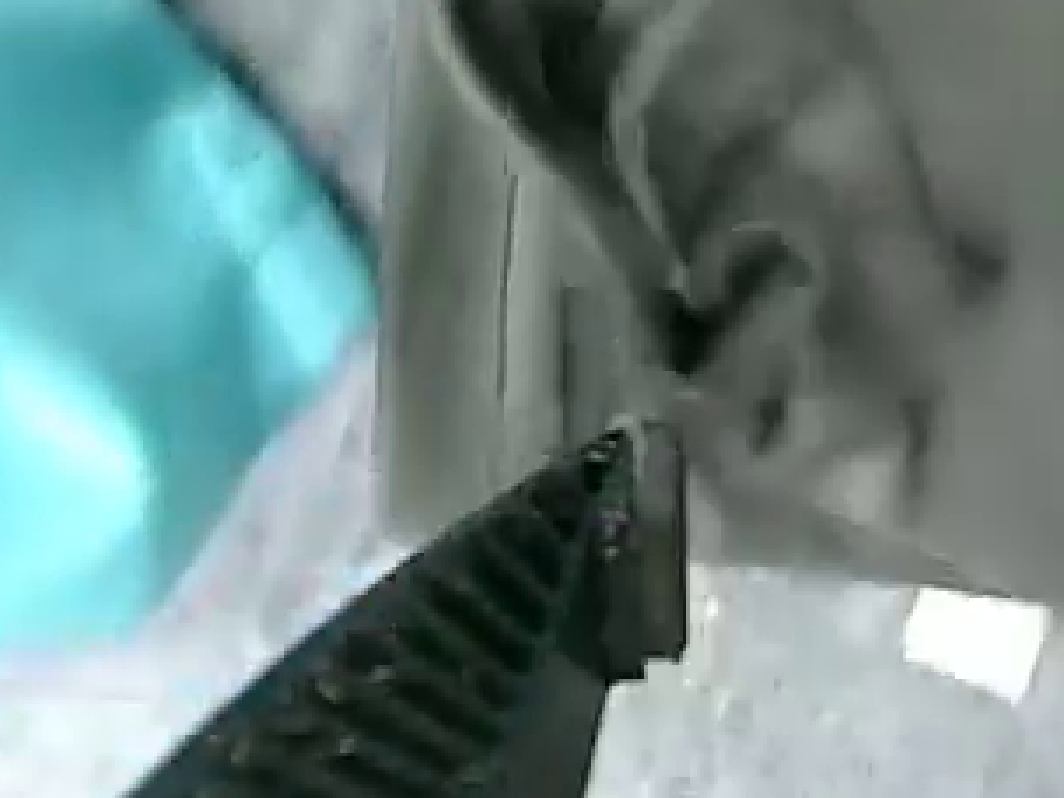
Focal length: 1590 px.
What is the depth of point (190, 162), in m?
0.156
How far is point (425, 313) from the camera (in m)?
0.161
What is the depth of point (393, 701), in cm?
9.6
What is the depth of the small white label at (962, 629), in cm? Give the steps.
True size ≈ 1.7 cm
Edges: (913, 609), (1036, 659)
Apparent size = √((1036 - 913)² + (659 - 609)²) = 133 px
Distance from the camera = focal length · true size / apparent size = 1590 · 1.7 / 133 = 20.3 cm
